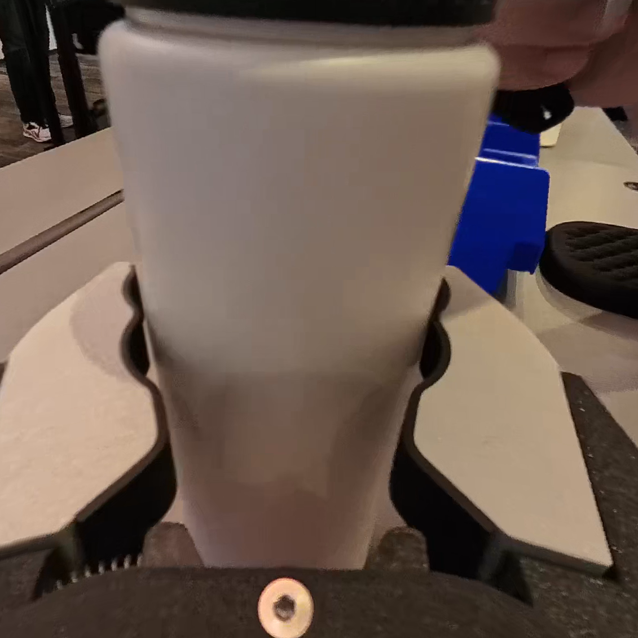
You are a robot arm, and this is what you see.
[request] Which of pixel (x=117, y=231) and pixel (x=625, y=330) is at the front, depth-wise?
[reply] pixel (x=625, y=330)
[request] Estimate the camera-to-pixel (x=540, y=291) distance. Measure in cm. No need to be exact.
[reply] 36
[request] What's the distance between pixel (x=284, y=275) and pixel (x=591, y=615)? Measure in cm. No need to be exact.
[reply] 6
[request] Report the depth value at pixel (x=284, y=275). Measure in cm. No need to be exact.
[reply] 8
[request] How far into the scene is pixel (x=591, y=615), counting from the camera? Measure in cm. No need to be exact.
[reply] 6
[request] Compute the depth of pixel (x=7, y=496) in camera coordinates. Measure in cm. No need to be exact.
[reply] 6
